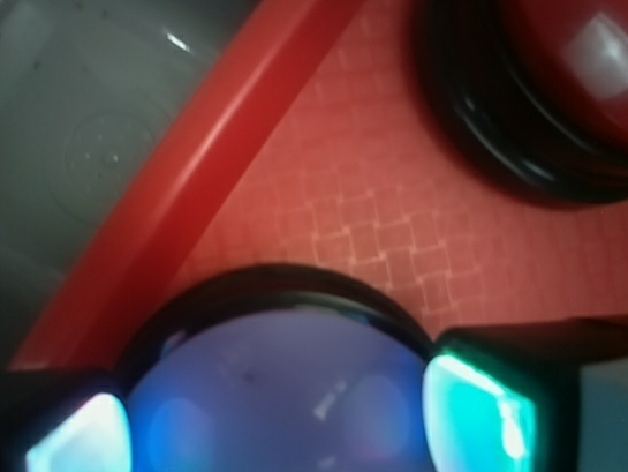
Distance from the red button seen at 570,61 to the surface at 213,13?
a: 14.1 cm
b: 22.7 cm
a

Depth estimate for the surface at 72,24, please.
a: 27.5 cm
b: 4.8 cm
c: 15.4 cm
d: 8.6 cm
c

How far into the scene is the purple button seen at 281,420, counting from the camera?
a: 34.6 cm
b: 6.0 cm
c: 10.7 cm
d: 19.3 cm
b

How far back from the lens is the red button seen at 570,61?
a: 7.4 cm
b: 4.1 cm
a

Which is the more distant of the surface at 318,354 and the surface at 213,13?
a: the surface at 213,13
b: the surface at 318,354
a

